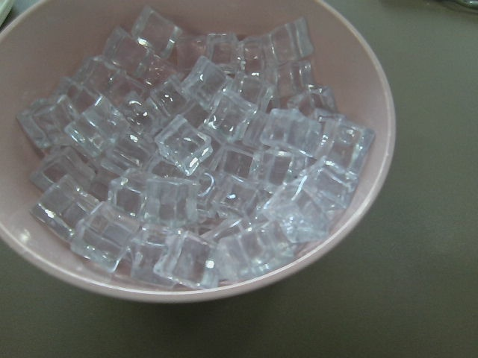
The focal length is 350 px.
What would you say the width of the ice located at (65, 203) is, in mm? around 23 millimeters
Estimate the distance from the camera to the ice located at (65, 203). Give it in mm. around 178 millimeters
